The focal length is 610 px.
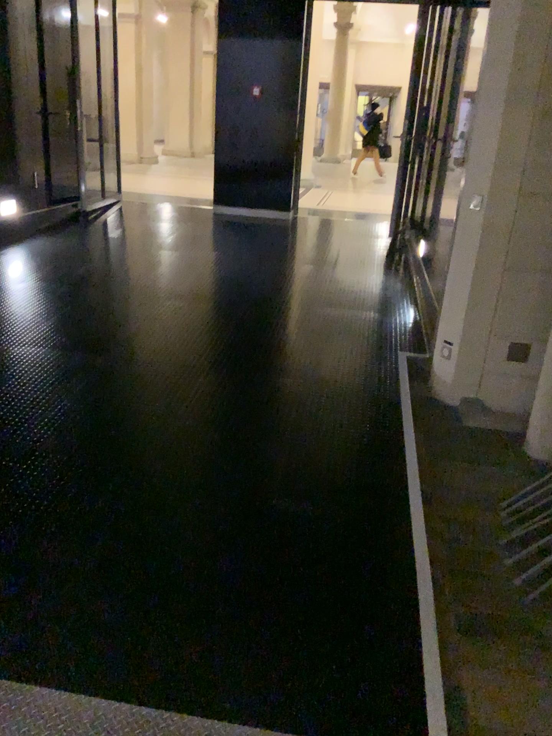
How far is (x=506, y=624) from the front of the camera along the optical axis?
6.74 ft

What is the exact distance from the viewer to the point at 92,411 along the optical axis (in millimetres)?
3117

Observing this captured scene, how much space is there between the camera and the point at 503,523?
2.58 m

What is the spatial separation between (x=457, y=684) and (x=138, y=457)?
1.59 metres

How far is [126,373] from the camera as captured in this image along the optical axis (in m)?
3.52

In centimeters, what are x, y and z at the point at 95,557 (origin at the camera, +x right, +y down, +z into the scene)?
(-64, 70, 217)

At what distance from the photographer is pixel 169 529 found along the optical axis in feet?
7.66

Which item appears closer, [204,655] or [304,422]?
[204,655]

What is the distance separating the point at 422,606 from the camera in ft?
6.72

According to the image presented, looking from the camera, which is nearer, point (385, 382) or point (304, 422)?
point (304, 422)

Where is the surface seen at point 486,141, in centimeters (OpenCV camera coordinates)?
(115, -119, 332)

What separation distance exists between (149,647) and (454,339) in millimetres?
2480

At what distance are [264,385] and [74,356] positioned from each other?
119 centimetres

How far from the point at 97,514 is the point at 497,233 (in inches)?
98.7

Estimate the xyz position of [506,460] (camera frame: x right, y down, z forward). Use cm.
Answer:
(118, 51, 313)

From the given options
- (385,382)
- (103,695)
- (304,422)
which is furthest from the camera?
(385,382)

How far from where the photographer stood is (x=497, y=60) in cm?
320

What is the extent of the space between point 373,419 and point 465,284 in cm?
97

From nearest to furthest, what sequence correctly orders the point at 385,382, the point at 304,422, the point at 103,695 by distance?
the point at 103,695 → the point at 304,422 → the point at 385,382

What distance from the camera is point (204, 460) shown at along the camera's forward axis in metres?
2.78

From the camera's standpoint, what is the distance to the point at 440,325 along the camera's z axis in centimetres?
372

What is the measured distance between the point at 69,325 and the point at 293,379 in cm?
167

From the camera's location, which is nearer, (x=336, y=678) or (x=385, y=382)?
(x=336, y=678)
